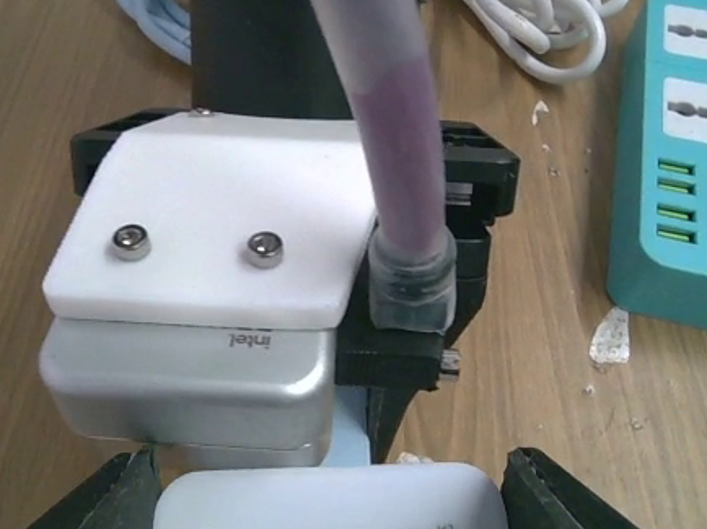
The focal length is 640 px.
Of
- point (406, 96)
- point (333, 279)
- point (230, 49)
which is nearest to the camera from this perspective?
point (406, 96)

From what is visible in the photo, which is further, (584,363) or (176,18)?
(176,18)

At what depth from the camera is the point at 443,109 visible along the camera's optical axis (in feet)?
0.962

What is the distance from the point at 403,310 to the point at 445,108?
0.722 ft

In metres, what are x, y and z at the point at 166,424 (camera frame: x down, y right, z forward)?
(0.022, -0.026, 0.089)

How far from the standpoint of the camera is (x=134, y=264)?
0.091m

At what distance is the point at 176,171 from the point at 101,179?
12 mm

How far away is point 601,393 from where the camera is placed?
0.221 m

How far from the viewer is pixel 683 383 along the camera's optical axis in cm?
22.3

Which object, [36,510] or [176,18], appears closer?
[36,510]

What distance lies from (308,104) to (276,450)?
0.078m

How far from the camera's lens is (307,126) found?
126mm

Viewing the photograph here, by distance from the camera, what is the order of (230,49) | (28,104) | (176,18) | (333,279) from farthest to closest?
(176,18) > (28,104) > (230,49) > (333,279)

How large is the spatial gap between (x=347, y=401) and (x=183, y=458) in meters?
0.096

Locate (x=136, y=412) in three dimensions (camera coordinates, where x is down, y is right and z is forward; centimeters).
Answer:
(2.0, -3.0, 8.7)

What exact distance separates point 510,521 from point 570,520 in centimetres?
2.4

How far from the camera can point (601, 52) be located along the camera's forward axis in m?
0.279

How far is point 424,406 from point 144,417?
0.467ft

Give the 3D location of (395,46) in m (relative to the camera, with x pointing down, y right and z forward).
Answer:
(-0.022, 0.004, 0.064)

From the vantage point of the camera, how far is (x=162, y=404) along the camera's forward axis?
8.5 cm

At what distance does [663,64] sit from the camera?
0.267 meters

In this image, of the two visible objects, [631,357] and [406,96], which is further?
[631,357]

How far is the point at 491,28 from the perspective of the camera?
310 millimetres
